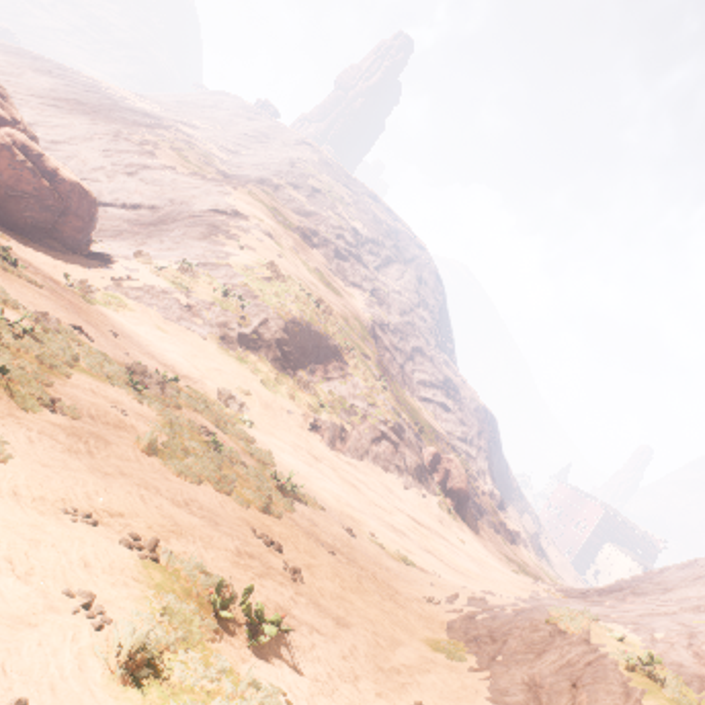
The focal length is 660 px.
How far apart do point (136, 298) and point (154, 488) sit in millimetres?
18774

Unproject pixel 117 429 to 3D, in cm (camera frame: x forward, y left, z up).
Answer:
(1463, 467, -153)

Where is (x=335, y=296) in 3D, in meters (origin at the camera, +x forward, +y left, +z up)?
(55.15, 1.06, 4.80)

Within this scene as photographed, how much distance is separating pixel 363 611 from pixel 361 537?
661cm

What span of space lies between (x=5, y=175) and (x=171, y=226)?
17.2 meters

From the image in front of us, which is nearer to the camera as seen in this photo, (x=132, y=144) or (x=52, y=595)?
(x=52, y=595)

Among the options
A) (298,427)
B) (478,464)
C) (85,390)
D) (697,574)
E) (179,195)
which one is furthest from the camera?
(478,464)

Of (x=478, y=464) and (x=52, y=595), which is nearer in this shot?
(x=52, y=595)

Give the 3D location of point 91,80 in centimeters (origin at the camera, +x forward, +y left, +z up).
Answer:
(7608, 2786, 3001)

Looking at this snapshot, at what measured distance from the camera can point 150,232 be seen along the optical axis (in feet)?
145

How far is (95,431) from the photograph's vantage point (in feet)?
44.5

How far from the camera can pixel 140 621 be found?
27.2ft

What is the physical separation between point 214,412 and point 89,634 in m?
15.6

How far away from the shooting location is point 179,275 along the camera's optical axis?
34295 mm

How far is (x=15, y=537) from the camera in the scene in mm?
8308

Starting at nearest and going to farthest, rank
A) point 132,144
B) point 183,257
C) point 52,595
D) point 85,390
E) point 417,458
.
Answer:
point 52,595 < point 85,390 < point 183,257 < point 417,458 < point 132,144

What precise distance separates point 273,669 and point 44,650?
3419mm

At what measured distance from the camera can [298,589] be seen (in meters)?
12.8

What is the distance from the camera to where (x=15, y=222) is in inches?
1131

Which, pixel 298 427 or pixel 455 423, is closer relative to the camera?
pixel 298 427

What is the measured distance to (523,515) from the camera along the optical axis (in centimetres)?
7697

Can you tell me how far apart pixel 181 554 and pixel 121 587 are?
2079mm

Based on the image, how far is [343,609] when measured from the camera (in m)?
13.4
